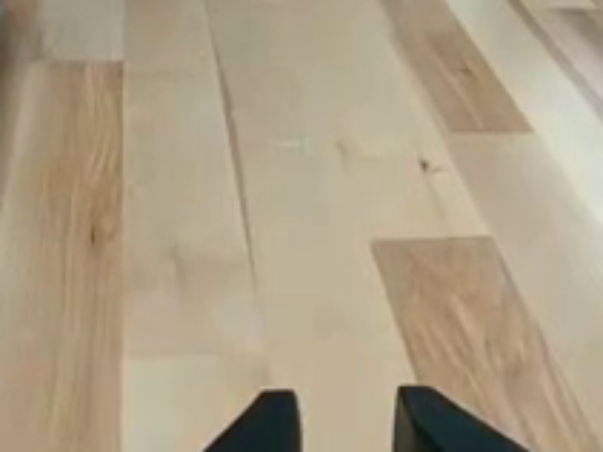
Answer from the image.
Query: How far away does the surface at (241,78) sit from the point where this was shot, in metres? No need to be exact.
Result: 0.44 metres, roughly.
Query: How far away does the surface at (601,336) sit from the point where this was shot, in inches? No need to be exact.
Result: Somewhere near 12 inches.
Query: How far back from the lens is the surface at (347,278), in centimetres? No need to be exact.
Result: Close to 32 centimetres.
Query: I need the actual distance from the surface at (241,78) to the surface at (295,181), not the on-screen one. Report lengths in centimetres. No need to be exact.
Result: 9 centimetres
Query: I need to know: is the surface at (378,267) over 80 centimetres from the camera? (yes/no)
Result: no
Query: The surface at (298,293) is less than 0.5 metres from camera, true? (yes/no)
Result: yes
